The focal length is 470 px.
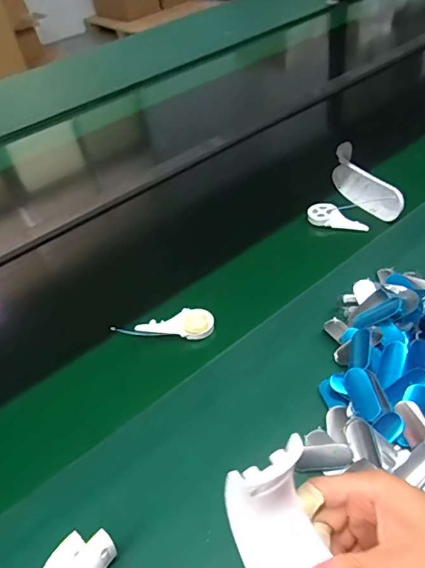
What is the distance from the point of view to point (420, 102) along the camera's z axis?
1470mm

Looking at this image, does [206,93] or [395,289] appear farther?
[206,93]

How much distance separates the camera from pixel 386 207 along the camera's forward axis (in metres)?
0.70

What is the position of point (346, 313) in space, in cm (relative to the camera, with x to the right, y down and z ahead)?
(16.5, 3.8, 57.1)

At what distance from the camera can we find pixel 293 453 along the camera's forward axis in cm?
23.1

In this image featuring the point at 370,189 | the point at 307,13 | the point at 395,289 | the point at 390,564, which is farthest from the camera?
the point at 307,13

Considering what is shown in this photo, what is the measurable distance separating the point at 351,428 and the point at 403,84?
1310 mm

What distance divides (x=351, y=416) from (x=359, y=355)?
8.0 centimetres

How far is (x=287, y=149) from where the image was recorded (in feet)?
6.30

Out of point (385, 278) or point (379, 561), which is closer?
point (379, 561)

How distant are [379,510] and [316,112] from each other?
5.542 ft

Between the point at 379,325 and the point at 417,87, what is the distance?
1.17m

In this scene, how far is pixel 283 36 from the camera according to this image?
2.23 metres

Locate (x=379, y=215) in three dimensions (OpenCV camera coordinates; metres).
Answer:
(0.254, -0.100, 0.714)

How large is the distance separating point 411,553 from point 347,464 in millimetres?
181

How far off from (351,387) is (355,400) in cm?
1.5

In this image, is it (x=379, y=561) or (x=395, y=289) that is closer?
(x=379, y=561)

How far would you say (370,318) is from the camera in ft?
1.71

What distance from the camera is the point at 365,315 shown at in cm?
52.6

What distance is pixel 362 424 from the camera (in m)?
0.42

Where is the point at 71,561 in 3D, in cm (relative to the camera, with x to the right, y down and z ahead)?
(-11.4, 22.4, 36.4)

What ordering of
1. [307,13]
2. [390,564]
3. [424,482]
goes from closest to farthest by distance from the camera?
[390,564], [424,482], [307,13]

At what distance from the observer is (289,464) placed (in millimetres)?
227
